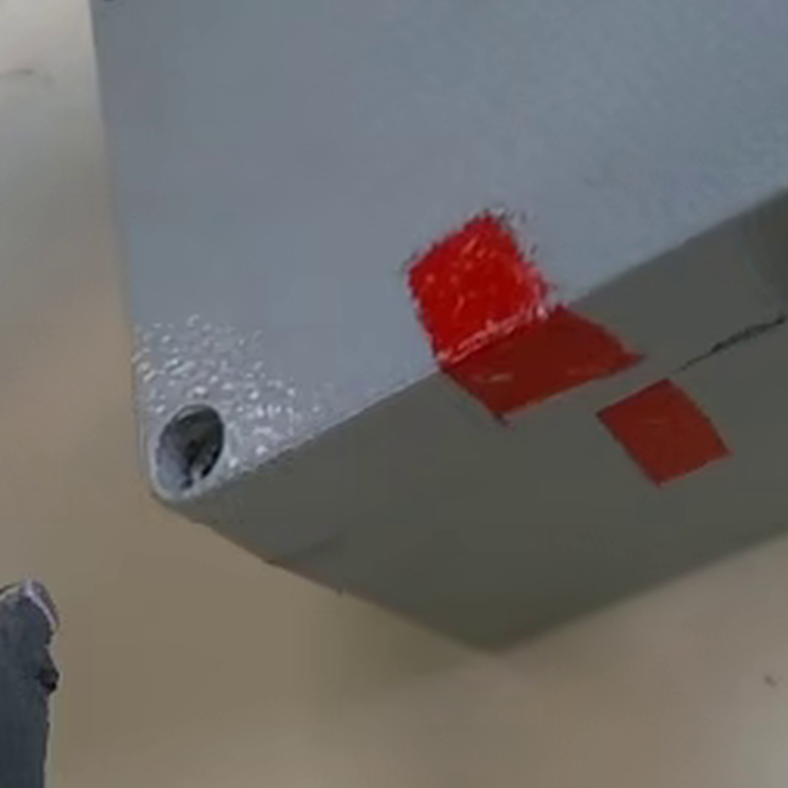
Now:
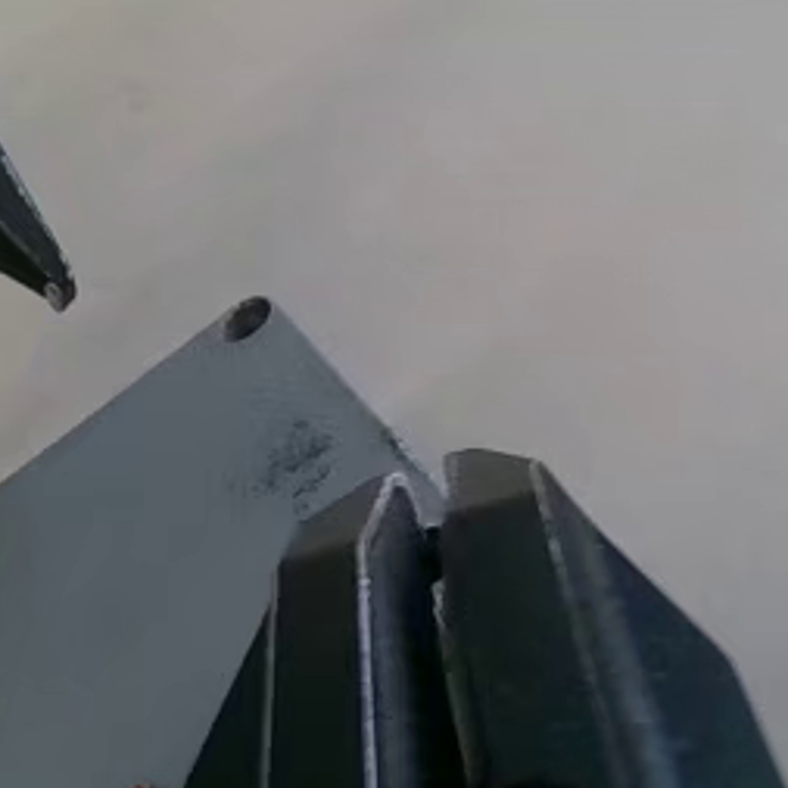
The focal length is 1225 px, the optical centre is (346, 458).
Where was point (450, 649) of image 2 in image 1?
on the gripper
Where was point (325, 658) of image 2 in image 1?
on the gripper
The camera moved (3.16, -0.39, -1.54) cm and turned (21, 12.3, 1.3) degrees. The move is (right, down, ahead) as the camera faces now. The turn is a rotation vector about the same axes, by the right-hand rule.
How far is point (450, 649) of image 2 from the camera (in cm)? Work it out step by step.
Match in image 1: it moves with the camera, so can't triangulate
Depth by eye: about 7.5 cm
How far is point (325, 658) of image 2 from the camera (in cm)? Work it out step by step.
Match in image 1: it moves with the camera, so can't triangulate
Depth by eye: about 7.5 cm
